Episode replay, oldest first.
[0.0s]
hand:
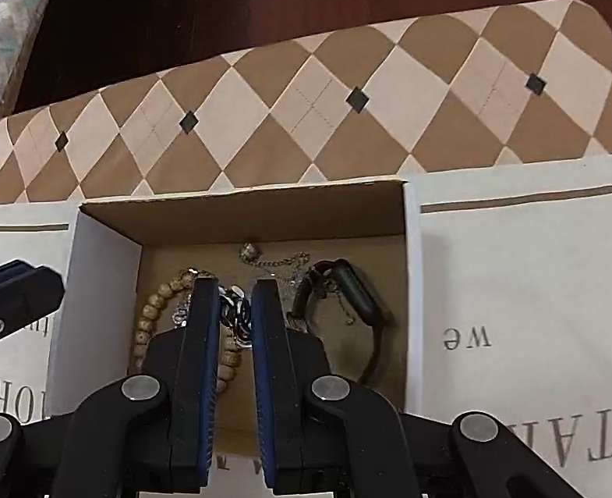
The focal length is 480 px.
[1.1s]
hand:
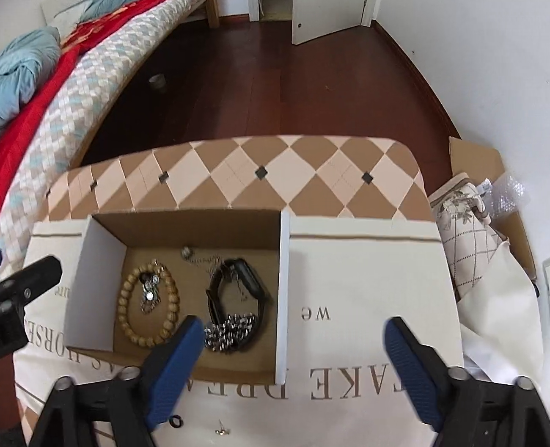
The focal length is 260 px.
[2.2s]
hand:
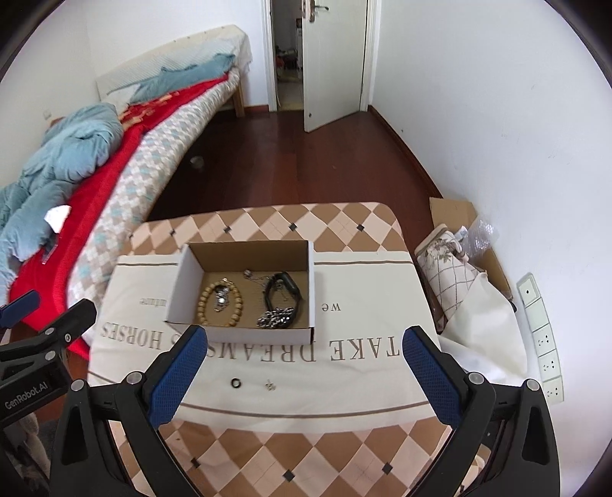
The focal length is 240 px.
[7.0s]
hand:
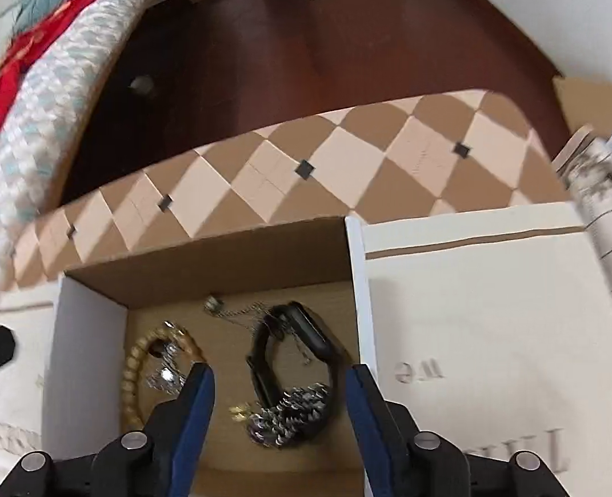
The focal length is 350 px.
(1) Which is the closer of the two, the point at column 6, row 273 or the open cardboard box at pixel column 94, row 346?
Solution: Going with the open cardboard box at pixel column 94, row 346.
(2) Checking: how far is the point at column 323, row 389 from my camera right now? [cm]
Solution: I'd say 18.4 cm.
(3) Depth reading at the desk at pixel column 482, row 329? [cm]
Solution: Somewhere near 18.5 cm.
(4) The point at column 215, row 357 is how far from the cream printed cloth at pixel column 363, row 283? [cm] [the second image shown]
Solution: The distance is about 15.1 cm.
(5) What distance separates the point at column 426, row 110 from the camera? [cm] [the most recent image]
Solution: The depth is 26.6 cm.
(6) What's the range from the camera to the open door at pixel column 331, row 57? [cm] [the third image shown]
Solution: That's 122.6 cm.
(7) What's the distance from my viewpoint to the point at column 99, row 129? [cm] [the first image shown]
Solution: 34.6 cm from the camera.
